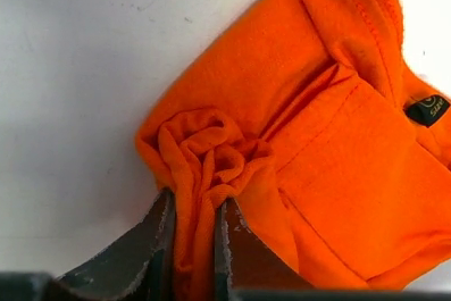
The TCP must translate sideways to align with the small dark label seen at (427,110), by 4.0 inches to the right.
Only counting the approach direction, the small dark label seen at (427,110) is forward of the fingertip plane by 2.6 inches.
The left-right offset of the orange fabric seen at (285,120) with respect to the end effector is 1.2 inches to the right.
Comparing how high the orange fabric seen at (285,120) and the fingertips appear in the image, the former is higher.
